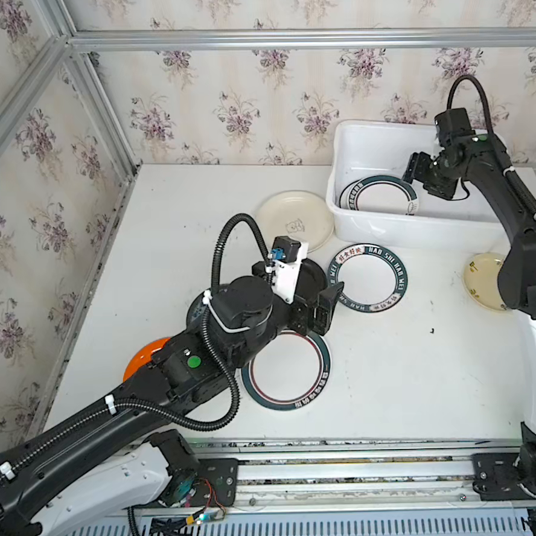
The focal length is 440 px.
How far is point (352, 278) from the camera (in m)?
1.03
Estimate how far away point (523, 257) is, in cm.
61.2
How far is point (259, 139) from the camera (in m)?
1.22
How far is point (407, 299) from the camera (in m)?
0.97
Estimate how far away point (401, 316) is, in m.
0.95
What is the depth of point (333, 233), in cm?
105.7
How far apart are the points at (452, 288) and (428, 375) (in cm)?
21.2
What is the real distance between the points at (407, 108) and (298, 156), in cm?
32.9
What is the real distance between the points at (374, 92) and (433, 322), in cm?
58.8
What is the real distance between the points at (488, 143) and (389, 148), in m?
0.41
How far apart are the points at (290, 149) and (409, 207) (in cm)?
37.5
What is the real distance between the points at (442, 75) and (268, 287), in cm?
79.2
